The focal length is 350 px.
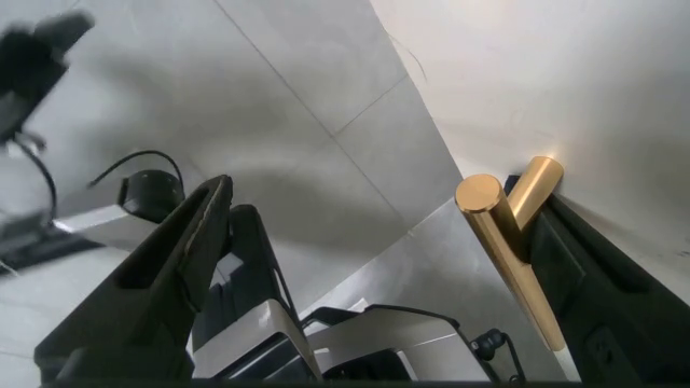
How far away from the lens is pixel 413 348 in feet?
2.31

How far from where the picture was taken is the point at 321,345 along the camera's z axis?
30.20 inches

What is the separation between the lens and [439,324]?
73.0 cm

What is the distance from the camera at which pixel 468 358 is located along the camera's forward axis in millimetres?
671

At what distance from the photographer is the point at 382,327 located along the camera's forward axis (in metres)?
0.75
